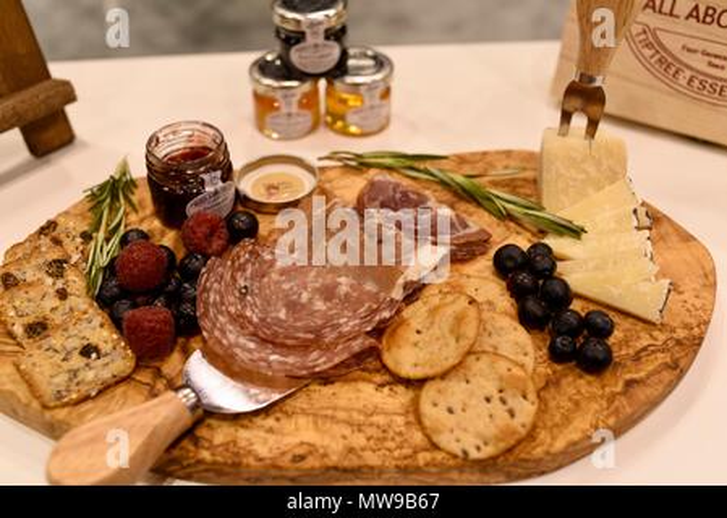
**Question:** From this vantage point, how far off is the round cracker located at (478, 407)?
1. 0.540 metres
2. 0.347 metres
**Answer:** 1.

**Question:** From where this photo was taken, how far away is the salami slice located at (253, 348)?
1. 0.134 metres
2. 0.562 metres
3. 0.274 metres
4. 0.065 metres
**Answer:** 2.

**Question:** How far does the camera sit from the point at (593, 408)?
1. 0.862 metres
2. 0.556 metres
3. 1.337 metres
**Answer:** 2.

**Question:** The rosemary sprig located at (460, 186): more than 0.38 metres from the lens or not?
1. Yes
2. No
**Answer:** 1.

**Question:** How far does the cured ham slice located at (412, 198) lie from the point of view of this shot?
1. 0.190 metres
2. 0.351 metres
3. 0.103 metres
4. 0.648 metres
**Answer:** 4.

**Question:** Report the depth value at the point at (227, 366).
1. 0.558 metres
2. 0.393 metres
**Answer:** 1.

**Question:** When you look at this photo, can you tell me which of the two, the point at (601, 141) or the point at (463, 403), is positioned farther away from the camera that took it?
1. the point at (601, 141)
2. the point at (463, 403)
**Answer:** 1.

